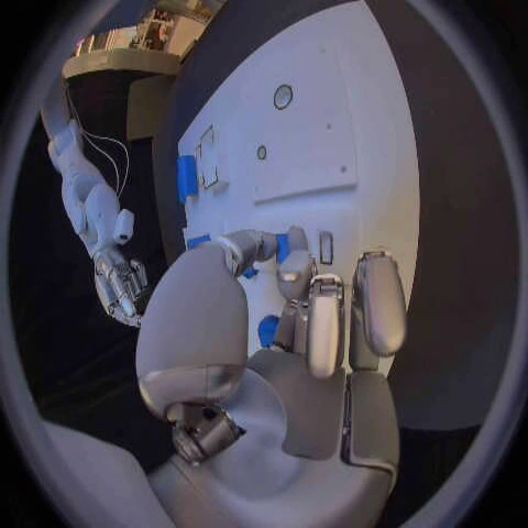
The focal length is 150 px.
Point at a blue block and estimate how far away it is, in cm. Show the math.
Location: (187, 178)
Edge pixels: (186, 155), (188, 195)
Span in the image = sqrt((188 - 186)^2 + (195 - 155)^2) = 40 px
Physical span ≈ 6.0 cm
Depth = focal length * physical span / span in the image = 150 * 6.0 / 40 = 22.5 cm
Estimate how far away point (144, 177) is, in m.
0.45
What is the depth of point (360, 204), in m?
0.10
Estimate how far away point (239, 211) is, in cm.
19.1
